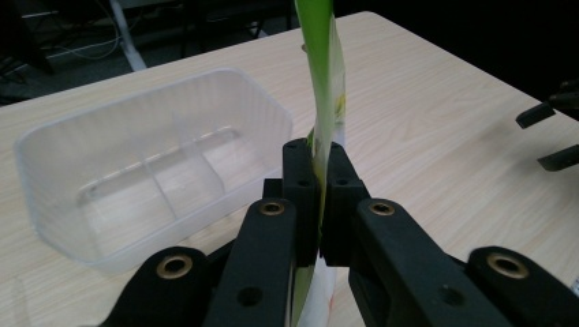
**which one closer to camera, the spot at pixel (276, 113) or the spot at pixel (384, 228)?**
The spot at pixel (384, 228).

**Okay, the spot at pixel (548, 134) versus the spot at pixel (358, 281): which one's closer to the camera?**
The spot at pixel (358, 281).

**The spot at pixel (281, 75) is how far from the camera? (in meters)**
About 0.516 m.

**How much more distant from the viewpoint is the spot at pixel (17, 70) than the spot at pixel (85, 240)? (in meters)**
About 1.145 m.

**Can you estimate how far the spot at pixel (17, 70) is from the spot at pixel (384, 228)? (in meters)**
About 1.981 m.

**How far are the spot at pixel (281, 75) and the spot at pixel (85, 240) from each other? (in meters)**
About 0.373 m.

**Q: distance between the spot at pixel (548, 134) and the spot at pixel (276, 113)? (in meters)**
About 0.459 m.

